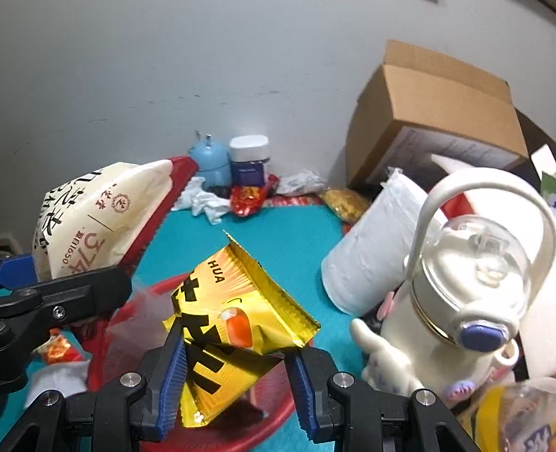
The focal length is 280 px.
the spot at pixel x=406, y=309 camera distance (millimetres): 158
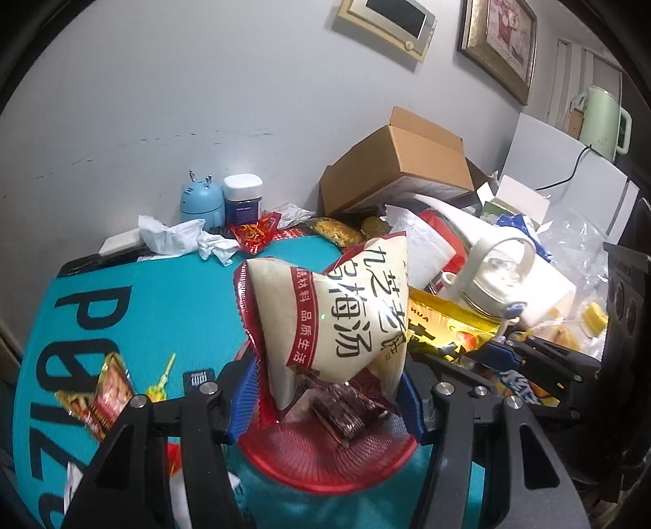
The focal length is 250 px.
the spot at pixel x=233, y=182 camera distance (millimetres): 406
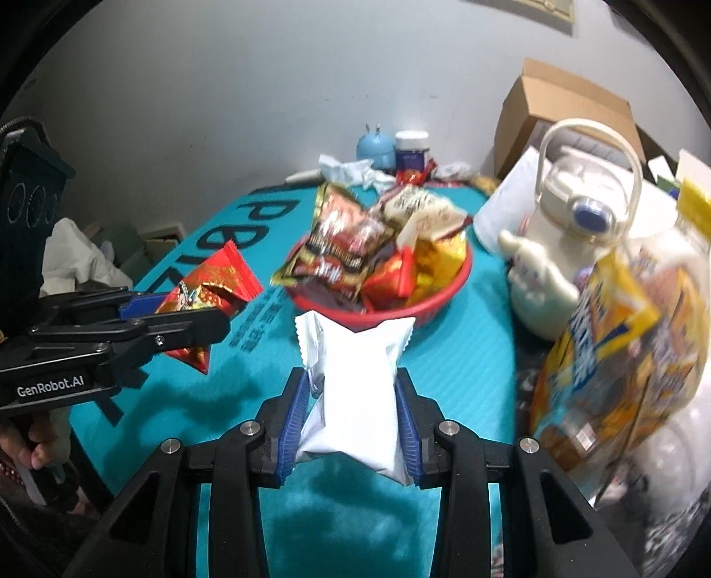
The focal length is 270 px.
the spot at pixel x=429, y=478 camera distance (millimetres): 63
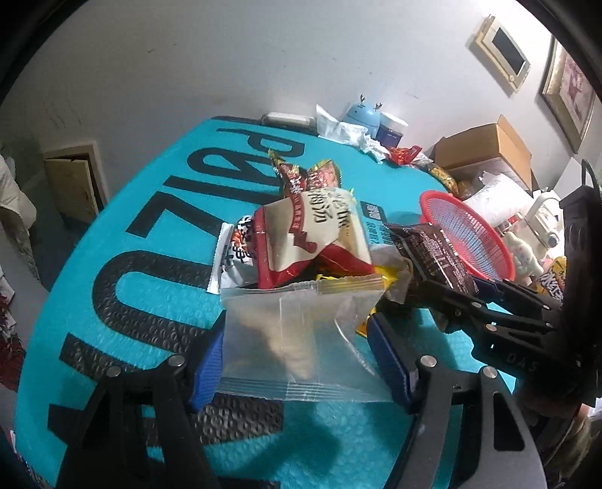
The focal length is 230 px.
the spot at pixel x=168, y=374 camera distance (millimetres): 62
